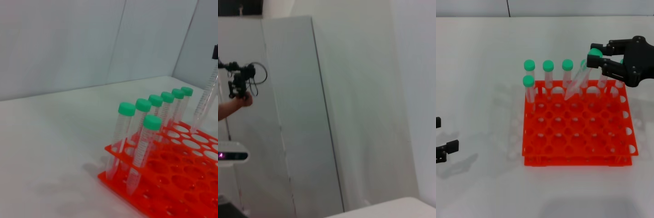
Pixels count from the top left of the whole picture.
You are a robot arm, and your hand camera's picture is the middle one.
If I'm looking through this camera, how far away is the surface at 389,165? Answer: Roughly 115.9 centimetres
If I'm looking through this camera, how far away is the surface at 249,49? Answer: Roughly 169.9 centimetres
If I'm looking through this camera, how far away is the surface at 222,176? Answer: Roughly 185.9 centimetres
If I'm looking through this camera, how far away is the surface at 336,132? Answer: Roughly 180.3 centimetres
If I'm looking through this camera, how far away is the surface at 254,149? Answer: Roughly 183.7 centimetres
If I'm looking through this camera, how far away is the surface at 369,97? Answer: Roughly 121.1 centimetres
